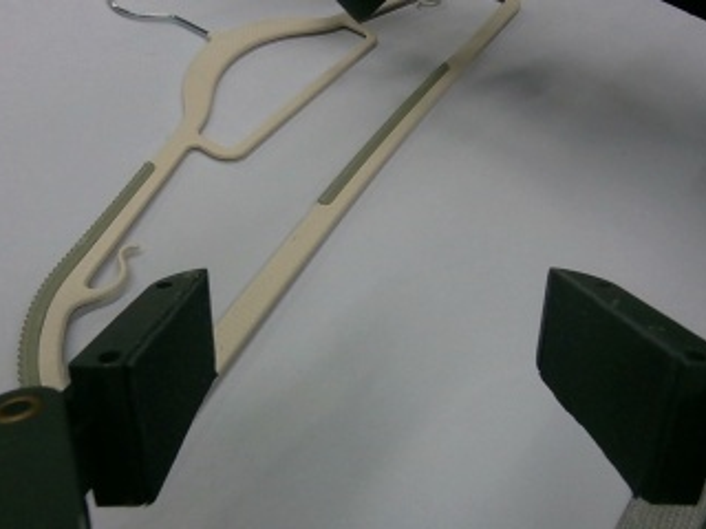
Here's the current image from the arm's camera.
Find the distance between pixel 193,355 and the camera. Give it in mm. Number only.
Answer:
87
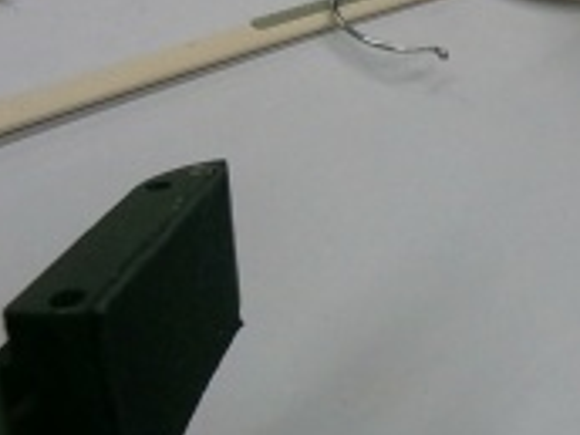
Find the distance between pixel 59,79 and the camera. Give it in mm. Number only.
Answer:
242
